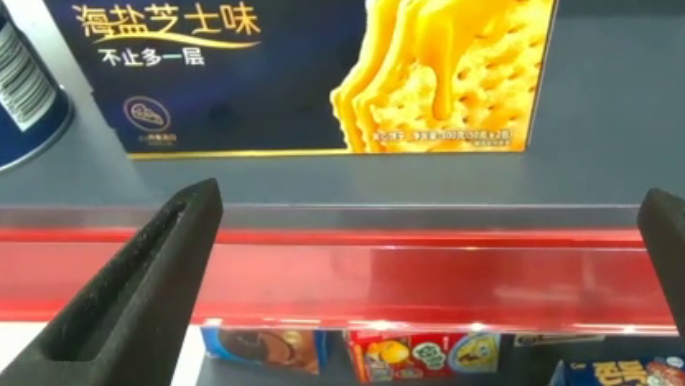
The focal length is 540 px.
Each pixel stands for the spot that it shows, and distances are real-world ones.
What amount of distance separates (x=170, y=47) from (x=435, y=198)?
108 mm

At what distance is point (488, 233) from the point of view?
195 mm

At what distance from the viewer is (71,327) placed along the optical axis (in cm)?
8.4

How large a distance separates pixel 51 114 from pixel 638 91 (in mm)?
253

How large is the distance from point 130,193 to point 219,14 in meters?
0.082

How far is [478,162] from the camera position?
20.8 cm

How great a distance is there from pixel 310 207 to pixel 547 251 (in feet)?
0.292

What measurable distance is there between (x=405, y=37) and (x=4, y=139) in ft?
0.545

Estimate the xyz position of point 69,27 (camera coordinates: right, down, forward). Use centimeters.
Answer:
(-9.3, -5.6, 19.6)

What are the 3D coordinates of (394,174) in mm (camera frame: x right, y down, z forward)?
(21, -7, 209)

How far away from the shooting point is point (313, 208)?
0.203 m

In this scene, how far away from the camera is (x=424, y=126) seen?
203mm

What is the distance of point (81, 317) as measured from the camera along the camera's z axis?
3.38 inches

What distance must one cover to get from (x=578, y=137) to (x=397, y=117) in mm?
76

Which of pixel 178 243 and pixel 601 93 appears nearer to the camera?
pixel 178 243

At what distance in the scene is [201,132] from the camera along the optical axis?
0.222m

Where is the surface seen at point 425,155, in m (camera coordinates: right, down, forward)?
(0.034, -0.014, 0.214)

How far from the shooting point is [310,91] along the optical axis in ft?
0.649

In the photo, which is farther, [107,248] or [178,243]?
[107,248]

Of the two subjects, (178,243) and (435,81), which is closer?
(178,243)

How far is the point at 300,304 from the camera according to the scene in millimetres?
220
